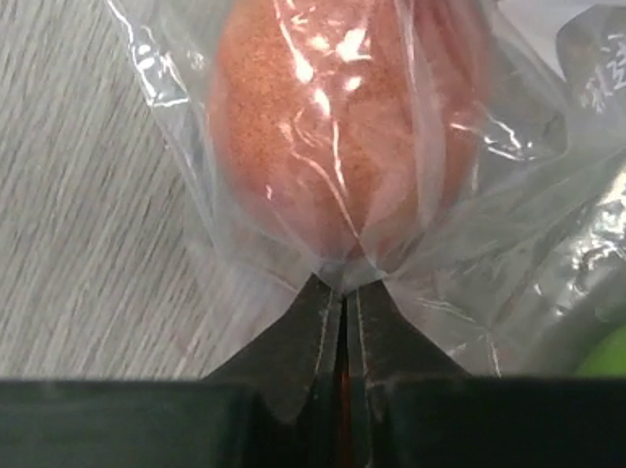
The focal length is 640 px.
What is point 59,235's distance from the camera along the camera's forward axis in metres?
0.176

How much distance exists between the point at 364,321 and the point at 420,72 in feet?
0.156

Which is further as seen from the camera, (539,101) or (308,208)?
(539,101)

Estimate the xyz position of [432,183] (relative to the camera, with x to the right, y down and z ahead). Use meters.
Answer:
(0.023, -0.010, 0.122)

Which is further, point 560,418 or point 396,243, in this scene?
point 396,243

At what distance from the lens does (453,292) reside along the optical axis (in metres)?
0.176

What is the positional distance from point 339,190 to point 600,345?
107 mm

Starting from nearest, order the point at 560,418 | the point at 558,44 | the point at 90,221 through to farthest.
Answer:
1. the point at 560,418
2. the point at 558,44
3. the point at 90,221

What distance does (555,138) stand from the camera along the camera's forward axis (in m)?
0.161

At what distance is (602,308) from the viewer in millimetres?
178

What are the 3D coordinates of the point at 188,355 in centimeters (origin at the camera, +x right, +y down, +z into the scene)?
(-3.6, 3.5, 18.9)

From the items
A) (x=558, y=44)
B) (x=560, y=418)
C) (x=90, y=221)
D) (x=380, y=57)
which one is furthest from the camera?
(x=90, y=221)

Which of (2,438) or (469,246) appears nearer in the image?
(2,438)

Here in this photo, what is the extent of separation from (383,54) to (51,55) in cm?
9.0

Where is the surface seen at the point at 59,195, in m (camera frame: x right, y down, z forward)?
(-0.067, -0.010, 0.172)

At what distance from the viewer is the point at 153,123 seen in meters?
0.165

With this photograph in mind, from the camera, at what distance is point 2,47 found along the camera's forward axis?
0.159 m

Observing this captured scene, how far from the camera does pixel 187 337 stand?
187 millimetres

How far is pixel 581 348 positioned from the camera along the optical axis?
18.2 cm

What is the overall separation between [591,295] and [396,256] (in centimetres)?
8.2

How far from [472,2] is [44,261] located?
0.432ft

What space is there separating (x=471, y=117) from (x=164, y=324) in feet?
0.352

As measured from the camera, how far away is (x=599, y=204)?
169mm
